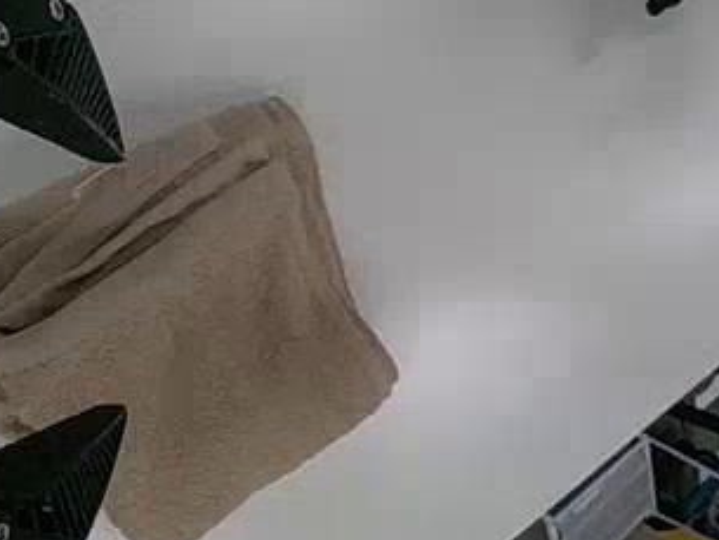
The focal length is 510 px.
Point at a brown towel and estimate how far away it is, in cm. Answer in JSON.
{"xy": [152, 298], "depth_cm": 26.2}
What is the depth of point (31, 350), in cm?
22.7
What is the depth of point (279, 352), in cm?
30.6
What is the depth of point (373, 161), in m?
0.332
